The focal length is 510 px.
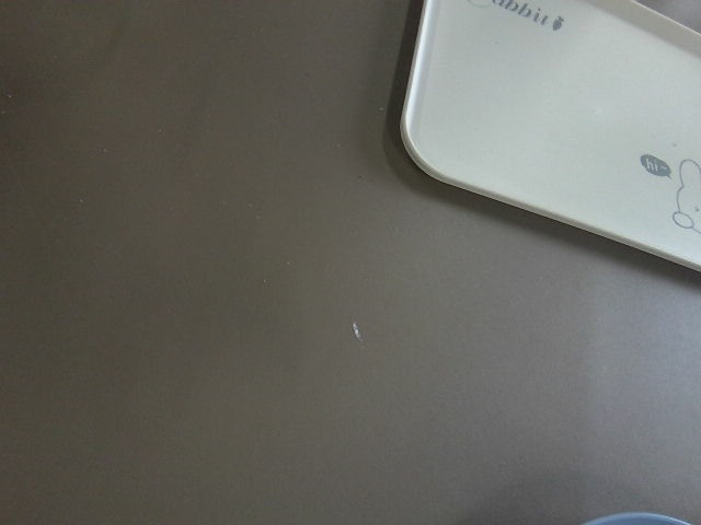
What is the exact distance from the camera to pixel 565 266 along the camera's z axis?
1.079 feet

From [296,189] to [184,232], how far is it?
6.6 cm

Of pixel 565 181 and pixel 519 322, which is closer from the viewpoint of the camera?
pixel 519 322

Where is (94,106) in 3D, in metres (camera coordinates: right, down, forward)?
(-0.135, -0.084, 0.267)

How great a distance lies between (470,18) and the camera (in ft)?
1.21

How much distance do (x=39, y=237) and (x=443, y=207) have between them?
218 mm

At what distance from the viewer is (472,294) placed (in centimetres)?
30.2

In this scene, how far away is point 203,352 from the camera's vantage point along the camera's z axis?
247 mm

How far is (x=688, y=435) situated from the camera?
319 mm

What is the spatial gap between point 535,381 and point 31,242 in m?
0.28

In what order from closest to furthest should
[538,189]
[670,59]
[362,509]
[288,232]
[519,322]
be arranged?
[362,509], [288,232], [519,322], [538,189], [670,59]

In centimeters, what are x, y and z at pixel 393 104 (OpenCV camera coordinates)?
(2.7, -10.3, 32.6)

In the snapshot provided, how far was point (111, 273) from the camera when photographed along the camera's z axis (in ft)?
0.81

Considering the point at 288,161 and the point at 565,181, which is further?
the point at 565,181

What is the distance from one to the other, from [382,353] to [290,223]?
8.7cm

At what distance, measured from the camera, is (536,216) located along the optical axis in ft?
1.10

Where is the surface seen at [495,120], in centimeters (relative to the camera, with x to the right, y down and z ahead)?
(9.8, -9.8, 34.6)

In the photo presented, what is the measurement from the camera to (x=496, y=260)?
12.36 inches

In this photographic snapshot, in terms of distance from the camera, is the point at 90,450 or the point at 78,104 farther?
the point at 78,104

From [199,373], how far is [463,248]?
0.549 ft

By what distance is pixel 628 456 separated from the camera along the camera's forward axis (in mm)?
302

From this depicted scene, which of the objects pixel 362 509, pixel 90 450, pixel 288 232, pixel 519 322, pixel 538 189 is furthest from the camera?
pixel 538 189

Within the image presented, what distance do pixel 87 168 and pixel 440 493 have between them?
24.4cm
